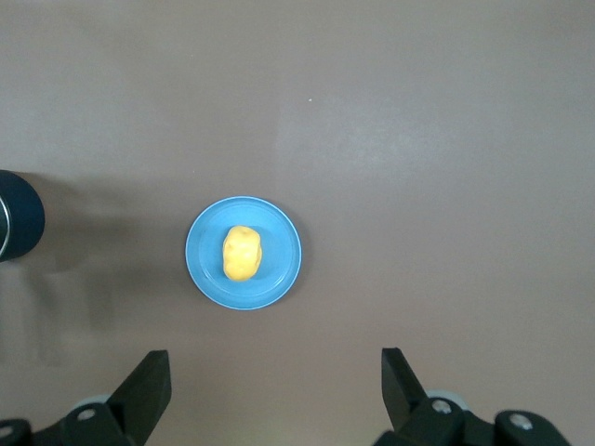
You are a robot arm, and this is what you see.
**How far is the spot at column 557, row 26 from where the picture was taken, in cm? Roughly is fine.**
59 centimetres

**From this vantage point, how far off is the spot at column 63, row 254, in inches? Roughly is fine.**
25 inches

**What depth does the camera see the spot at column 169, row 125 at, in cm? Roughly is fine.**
61 centimetres

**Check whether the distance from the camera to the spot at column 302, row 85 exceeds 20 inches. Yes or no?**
yes

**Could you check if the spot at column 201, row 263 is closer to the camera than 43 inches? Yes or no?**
yes

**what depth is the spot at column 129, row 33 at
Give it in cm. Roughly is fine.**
59 centimetres

